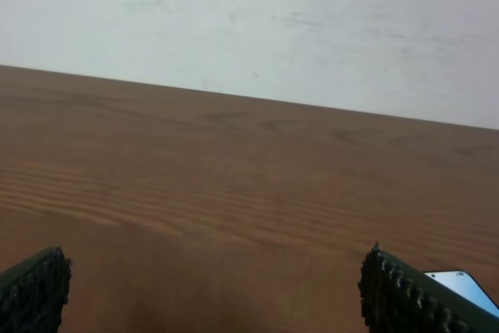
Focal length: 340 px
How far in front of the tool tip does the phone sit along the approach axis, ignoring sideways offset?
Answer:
143 millimetres
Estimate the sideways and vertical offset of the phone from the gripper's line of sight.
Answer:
right: 212 millimetres / down: 165 millimetres
